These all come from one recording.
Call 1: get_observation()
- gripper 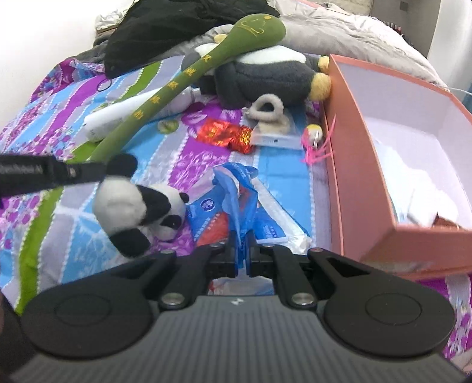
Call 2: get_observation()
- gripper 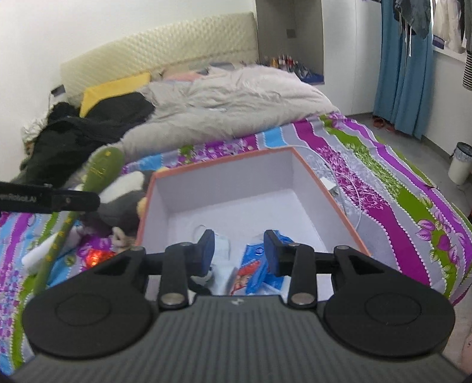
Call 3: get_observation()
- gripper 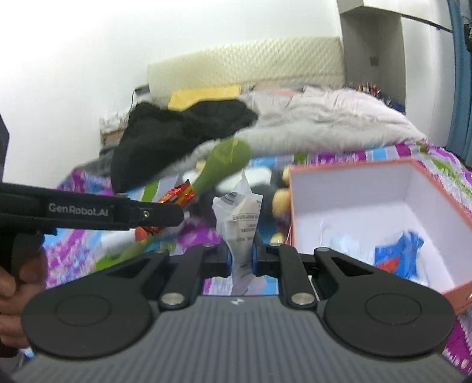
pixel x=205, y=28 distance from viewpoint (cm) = 159.3
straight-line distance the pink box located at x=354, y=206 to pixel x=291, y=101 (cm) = 81.5
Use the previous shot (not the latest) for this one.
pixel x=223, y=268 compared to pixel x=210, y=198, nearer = pixel x=223, y=268
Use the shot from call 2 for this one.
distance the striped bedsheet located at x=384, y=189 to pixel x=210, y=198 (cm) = 43.2
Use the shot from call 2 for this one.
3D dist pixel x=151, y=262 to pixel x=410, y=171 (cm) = 69.8
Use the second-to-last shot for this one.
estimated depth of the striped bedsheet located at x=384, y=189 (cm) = 46.5
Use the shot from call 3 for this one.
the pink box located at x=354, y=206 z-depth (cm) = 47.2
